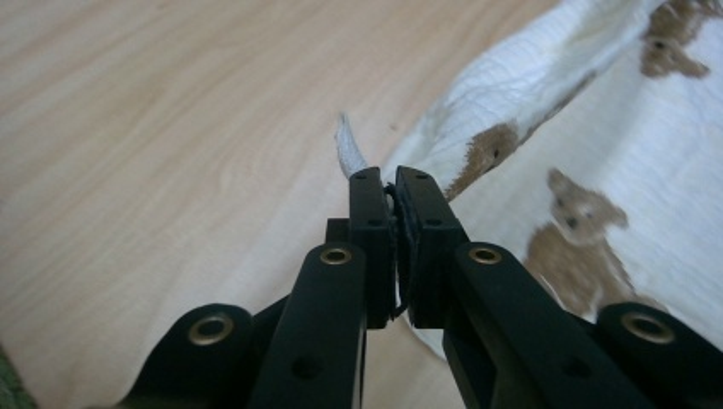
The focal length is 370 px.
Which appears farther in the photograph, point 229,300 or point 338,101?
point 338,101

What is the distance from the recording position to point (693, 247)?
16.3 cm

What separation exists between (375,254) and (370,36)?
0.19 meters

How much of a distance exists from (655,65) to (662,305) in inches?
5.47

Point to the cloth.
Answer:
(347,154)

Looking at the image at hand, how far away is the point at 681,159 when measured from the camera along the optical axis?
7.14 inches

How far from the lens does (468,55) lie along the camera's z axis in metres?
0.22

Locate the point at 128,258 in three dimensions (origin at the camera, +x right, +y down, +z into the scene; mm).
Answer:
(-110, 25, 173)

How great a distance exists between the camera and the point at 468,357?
0.07m

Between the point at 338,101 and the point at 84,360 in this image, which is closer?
the point at 84,360

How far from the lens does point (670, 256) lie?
16.2 centimetres

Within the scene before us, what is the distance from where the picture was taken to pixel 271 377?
4.9cm

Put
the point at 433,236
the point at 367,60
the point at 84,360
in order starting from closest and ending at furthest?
the point at 433,236 < the point at 84,360 < the point at 367,60

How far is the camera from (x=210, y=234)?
0.579ft

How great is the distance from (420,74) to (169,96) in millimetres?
146

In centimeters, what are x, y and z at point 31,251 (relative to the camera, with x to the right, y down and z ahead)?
(-15.9, 2.2, 17.7)

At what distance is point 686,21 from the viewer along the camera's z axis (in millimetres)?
220

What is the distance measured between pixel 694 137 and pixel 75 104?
0.34 m
